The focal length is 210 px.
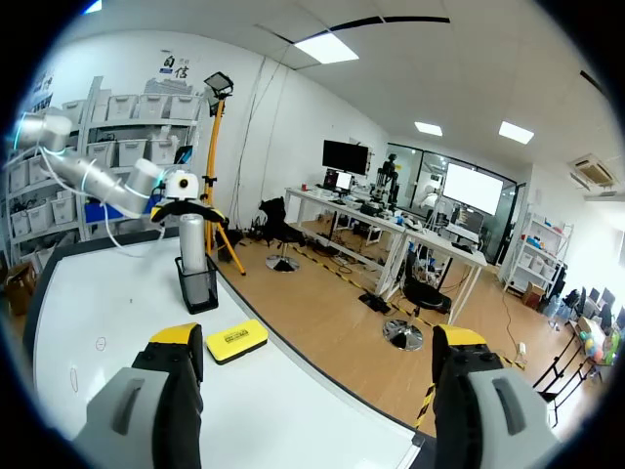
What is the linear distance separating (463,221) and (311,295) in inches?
66.58

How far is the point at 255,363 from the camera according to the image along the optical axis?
0.29 m

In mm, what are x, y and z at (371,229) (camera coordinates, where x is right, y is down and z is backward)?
(907, -170, -3393)

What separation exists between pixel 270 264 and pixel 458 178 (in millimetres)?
2173

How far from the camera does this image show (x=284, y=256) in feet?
7.89

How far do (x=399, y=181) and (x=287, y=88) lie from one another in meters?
4.01

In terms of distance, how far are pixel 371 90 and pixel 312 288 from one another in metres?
3.29

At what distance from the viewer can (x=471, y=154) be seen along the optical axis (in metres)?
3.95

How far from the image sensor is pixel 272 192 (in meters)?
3.05

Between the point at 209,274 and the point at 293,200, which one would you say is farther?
the point at 293,200

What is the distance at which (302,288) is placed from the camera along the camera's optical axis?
1926 millimetres

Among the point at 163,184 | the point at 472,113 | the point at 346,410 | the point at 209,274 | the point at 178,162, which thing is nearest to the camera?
the point at 346,410

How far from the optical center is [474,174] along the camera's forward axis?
1477mm

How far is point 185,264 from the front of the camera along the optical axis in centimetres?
34.5

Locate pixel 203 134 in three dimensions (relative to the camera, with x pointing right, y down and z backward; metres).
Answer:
(-1.331, -1.222, -1.907)

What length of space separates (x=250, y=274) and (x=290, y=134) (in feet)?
7.16

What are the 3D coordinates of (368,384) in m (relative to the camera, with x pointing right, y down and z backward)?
(0.316, 0.903, -1.021)

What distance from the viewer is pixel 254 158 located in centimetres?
257.6

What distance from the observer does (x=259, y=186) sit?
2807 millimetres

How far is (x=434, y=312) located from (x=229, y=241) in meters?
2.35

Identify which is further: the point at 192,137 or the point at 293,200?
the point at 293,200

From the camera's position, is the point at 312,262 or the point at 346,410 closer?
the point at 346,410

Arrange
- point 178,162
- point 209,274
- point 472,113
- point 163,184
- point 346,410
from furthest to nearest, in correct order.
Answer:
point 472,113 → point 178,162 → point 163,184 → point 209,274 → point 346,410
